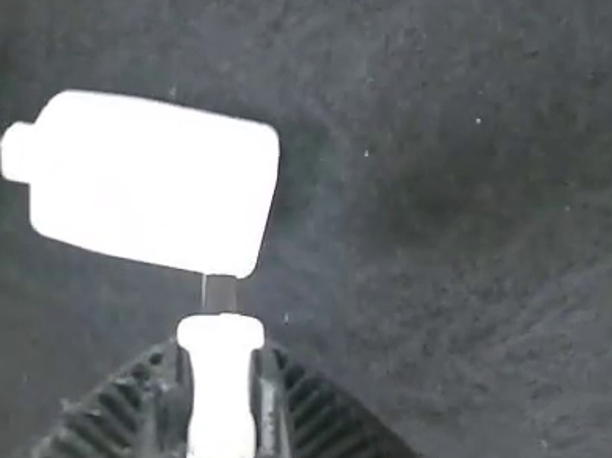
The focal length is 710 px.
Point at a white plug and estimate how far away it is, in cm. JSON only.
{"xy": [146, 180], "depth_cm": 14.4}
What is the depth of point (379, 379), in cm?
19.6
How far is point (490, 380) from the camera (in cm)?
19.3
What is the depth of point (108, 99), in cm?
14.8
